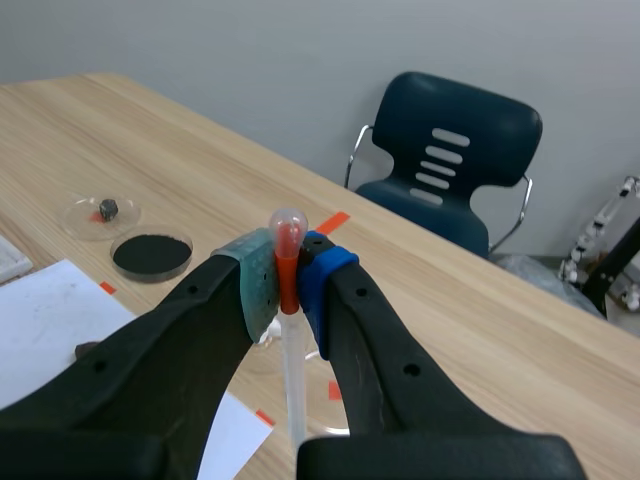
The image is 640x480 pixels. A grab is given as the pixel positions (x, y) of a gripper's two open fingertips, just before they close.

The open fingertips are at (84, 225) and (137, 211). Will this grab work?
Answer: Yes

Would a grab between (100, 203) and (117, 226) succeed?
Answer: Yes

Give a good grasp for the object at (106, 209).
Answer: [[91, 216], [126, 212]]

